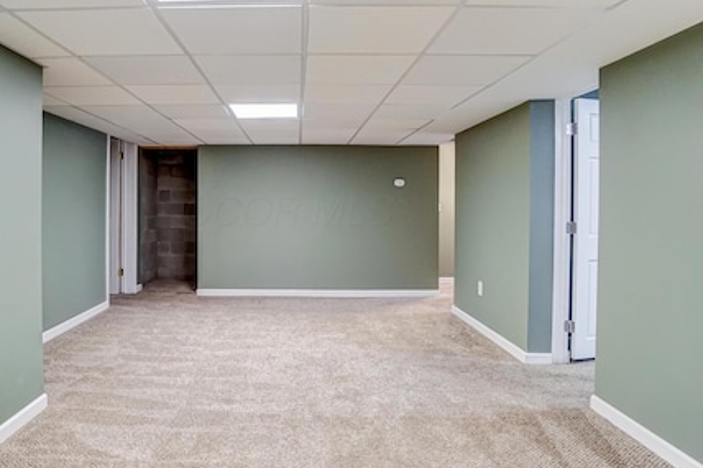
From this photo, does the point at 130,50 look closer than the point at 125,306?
Yes

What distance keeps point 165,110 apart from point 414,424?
3235mm

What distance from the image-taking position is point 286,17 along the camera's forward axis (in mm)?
1940

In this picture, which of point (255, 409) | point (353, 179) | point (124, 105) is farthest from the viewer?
point (353, 179)

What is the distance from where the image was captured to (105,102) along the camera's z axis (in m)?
3.38

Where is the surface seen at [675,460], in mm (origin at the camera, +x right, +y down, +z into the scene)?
(1591, 1125, 2523)

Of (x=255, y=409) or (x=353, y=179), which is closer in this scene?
(x=255, y=409)

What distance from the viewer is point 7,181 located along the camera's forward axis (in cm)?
219

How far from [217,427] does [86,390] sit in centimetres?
113

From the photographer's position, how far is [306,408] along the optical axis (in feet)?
9.54

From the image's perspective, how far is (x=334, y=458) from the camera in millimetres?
2361

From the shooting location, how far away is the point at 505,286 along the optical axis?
14.4ft

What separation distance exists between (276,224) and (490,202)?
2.99m

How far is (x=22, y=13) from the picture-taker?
1.75 metres

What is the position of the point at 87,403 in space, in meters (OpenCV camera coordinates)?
(-1.75, 1.12, 2.73)

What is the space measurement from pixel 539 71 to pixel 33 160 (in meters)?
3.24

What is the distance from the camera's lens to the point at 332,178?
20.9 ft

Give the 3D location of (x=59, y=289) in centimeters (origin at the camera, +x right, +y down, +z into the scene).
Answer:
(-300, 58, 413)

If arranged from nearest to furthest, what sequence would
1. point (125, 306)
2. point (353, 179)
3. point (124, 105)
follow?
1. point (124, 105)
2. point (125, 306)
3. point (353, 179)

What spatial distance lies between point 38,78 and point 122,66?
1.77ft

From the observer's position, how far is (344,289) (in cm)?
648

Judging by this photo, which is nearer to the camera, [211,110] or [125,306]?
[211,110]

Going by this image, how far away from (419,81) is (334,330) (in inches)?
109
